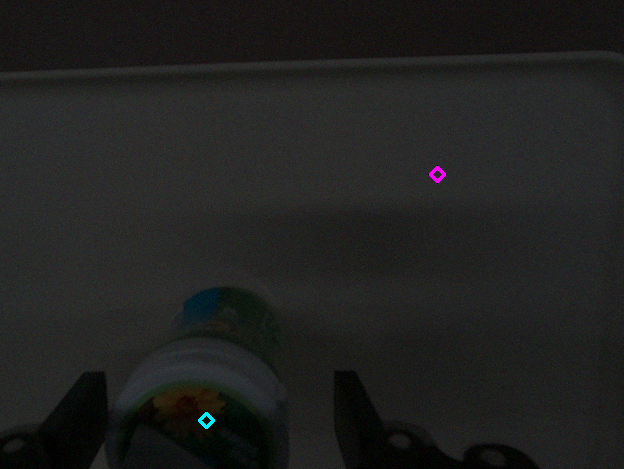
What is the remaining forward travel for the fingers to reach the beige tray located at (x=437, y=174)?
0.06 m
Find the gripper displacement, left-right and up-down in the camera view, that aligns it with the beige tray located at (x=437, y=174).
right by 0.09 m, up by 0.07 m
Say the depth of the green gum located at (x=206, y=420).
0.13 m
